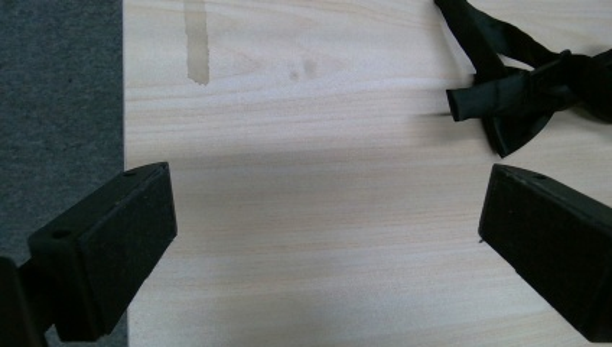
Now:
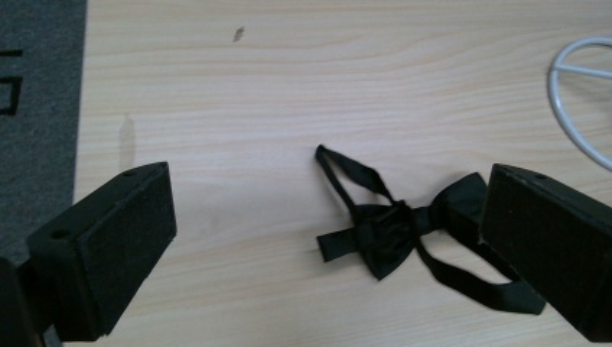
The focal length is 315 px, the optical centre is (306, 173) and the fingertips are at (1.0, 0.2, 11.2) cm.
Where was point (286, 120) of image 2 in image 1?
out of view
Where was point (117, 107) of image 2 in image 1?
out of view
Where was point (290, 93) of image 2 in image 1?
out of view
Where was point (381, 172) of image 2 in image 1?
[519, 27]
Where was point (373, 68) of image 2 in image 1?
out of view
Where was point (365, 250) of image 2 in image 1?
[492, 118]
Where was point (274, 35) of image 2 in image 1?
out of view
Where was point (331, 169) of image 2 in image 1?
[454, 17]
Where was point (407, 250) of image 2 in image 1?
[539, 125]
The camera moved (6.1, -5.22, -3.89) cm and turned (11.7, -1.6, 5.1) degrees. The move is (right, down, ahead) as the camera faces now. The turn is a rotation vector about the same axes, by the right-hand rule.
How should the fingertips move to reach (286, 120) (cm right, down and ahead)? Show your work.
Same point in image 1: out of view, so can't triangulate
Estimated depth ~ 23.1 cm
Right of the camera = (x - centre x) * depth / focal length = (286 - 306) * 23.1 / 315 = -1.5 cm
Down from the camera = (y - centre y) * depth / focal length = (120 - 173) * 23.1 / 315 = -3.9 cm
From the fingertips = (right, down, depth) - fingertips = (-1.5, -3.9, 23.1) - (1.0, 0.2, 11.2) = (-2.5, -4.1, 11.9) cm
Would closing now pinch that exact spot? no
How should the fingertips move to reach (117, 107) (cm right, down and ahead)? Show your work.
Same point in image 1: out of view, so can't triangulate
Estimated depth ~ 21.9 cm
Right of the camera ~ -13.3 cm
Down from the camera ~ -4.6 cm
From the fingertips = (right, down, depth) - fingertips = (-13.3, -4.6, 21.9) - (1.0, 0.2, 11.2) = (-14.3, -4.8, 10.7) cm
Would closing now pinch that exact spot? no
